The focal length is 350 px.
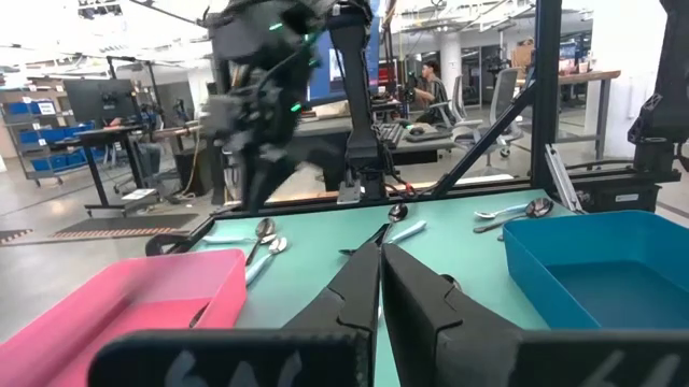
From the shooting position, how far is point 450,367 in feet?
0.17

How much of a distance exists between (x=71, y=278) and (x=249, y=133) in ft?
9.79

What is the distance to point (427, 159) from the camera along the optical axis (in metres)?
1.15

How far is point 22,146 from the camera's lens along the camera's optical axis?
15.312 feet

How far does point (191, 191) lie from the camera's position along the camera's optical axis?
4.29 meters

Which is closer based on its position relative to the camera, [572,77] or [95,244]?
[572,77]

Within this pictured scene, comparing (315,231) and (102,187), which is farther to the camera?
(102,187)

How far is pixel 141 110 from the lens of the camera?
12.126 feet

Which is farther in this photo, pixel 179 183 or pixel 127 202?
pixel 179 183

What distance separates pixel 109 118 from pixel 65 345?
3.97m

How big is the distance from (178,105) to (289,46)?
4835mm

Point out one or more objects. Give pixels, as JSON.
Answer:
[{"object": "seated person", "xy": [431, 85]}]

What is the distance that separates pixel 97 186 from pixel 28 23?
7.322 ft

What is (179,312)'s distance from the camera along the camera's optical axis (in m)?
0.46

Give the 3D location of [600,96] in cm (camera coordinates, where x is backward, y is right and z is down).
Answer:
(-348.1, 254.8, -101.5)

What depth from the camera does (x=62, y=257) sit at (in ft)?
9.60

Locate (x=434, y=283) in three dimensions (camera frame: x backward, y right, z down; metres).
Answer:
(-0.076, 0.019, 0.019)

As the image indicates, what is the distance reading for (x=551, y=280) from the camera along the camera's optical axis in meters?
0.33
